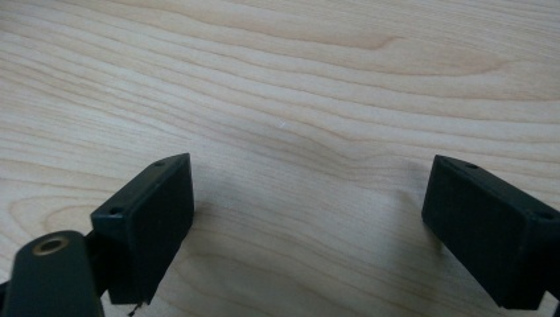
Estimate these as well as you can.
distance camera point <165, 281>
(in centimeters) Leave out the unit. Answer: 9.5
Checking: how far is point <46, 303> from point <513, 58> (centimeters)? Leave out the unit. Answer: 19.1
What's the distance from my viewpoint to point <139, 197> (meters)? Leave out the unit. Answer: 0.065
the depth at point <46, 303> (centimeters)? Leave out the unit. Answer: 4.6
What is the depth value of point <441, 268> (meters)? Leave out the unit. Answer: 0.096
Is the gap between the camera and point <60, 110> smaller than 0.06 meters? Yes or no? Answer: No.
